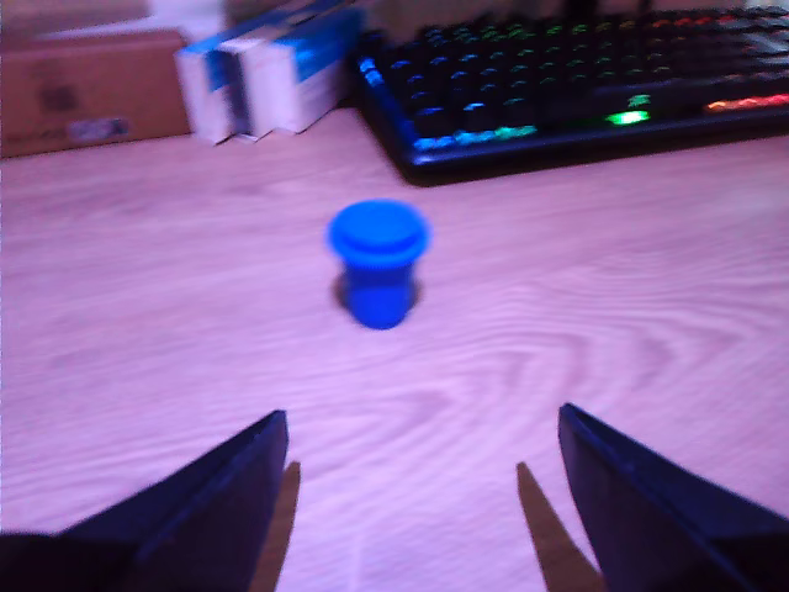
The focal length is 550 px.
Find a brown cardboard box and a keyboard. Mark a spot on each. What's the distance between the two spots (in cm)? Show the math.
Brown cardboard box: pixel (80, 91), depth ≈ 29.9 cm
Keyboard: pixel (486, 89), depth ≈ 30.2 cm
Gap across the image ≈ 21.7 cm
Depth gap = 30.2 − 29.9 = 0.3 cm
Straight-line distance = √(gap across the image² + depth gap²) = √(21.7² + 0.3²) = 21.7 cm
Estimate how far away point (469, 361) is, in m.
0.20
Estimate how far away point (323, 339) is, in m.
0.21
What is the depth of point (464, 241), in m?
0.26
